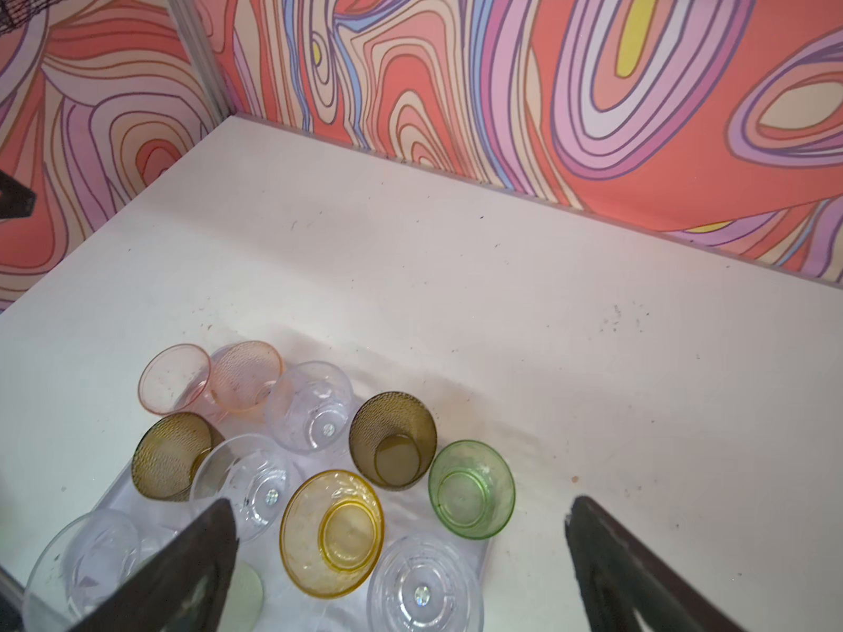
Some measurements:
> Sideways, where's the tray at <292, 611> compared to the fingertips, in cm? Positive means right.
-9.3
> Along the approach direction, how far is the tray at <292, 611> past the fingertips, in cm?
11.6
